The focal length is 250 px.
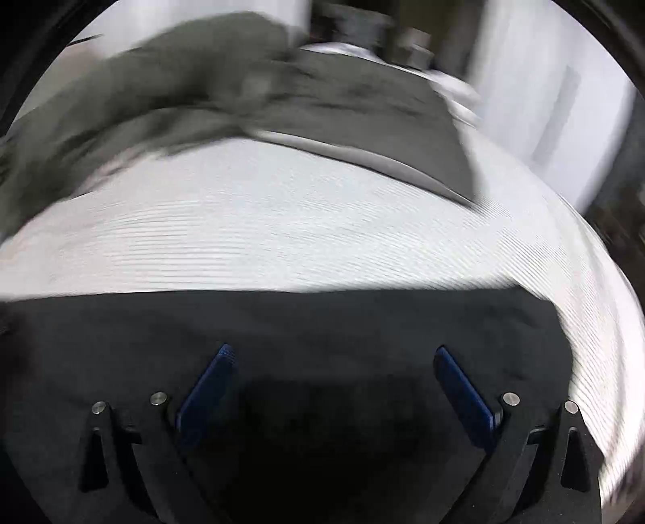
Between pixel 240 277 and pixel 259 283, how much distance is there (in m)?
0.019

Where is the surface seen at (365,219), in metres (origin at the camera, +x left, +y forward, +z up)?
(-0.040, 0.269, 0.060)

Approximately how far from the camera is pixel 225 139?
40.7cm

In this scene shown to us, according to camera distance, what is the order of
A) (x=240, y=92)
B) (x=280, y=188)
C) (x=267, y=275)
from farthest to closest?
(x=240, y=92)
(x=280, y=188)
(x=267, y=275)

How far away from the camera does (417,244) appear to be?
254 mm

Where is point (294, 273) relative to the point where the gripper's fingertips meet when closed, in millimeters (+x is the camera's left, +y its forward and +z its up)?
(32, 82, 37)

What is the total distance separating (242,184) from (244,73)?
1.296 feet

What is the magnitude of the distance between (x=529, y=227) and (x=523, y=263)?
128mm

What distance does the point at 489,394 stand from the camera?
6.8cm

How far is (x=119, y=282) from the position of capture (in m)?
0.184

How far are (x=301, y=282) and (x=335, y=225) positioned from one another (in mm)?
84

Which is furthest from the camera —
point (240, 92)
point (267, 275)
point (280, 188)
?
point (240, 92)

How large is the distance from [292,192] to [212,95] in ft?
1.311

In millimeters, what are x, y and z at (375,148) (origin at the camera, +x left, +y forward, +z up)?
(-73, 357, 202)

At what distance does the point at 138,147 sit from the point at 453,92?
4.307ft

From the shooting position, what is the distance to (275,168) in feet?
1.097

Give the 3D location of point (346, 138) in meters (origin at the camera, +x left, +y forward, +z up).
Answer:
(-0.027, 0.368, 0.226)

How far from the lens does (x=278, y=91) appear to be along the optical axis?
0.466 m

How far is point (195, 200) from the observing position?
27.7 centimetres

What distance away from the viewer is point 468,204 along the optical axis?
32.5cm

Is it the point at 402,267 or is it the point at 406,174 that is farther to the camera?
the point at 406,174

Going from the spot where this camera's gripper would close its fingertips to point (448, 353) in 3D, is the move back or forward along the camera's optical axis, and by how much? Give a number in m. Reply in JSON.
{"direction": "back", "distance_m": 0.030}

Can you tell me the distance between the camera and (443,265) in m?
0.238

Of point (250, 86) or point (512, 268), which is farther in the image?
point (250, 86)

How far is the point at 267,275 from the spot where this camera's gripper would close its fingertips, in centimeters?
10.2

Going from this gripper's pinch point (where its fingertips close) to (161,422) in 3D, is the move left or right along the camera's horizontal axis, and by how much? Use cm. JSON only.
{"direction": "left", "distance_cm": 5.4}
